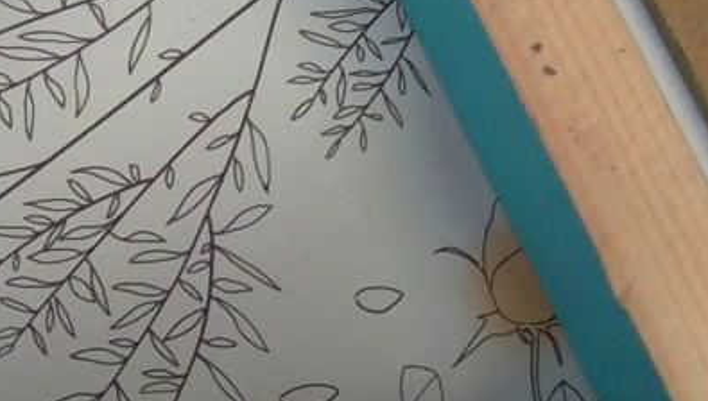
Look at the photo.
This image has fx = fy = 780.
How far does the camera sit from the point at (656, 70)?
Approx. 11.2 centimetres.
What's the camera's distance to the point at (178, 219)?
Approx. 10.0 centimetres.
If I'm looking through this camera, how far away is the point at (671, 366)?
Approx. 8.9 centimetres.
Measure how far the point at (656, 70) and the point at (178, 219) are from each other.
Approx. 6.8 centimetres.
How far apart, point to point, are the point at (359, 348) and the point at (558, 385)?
Approx. 2.6 centimetres.
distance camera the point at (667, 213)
Approx. 9.1 centimetres.
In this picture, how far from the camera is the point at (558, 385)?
Approx. 10.5 centimetres.
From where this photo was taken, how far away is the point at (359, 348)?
Approx. 10.2 centimetres.
